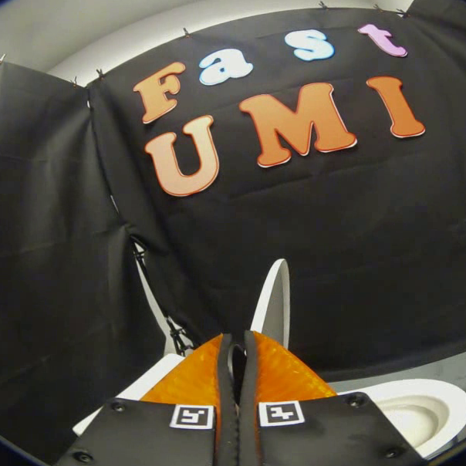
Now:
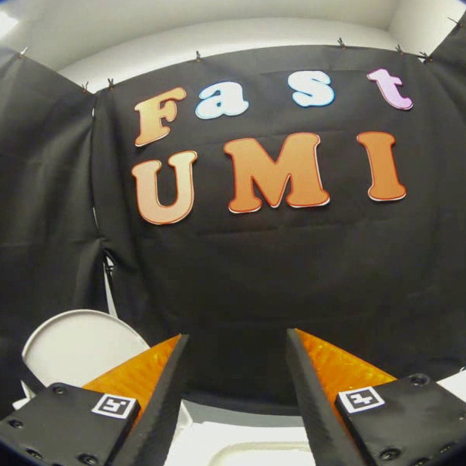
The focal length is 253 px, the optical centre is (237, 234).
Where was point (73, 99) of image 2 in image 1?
[65, 94]
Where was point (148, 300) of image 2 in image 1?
[186, 280]
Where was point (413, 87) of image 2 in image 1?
[403, 38]
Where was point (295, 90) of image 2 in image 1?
[295, 48]
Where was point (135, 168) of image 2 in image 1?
[148, 145]
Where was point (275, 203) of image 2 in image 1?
[304, 151]
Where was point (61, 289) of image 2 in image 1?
[94, 286]
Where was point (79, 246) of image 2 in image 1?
[104, 237]
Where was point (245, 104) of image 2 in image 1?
[249, 65]
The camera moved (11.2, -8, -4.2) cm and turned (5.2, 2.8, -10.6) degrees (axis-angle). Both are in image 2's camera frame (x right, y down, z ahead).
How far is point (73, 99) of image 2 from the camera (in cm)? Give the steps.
Same point in image 1: (65, 94)
Lens distortion: too large to triangulate
Depth: about 96.9 cm
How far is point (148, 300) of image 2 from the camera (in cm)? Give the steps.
Same point in image 1: (186, 280)
Lens distortion: too large to triangulate
Depth: about 119.7 cm
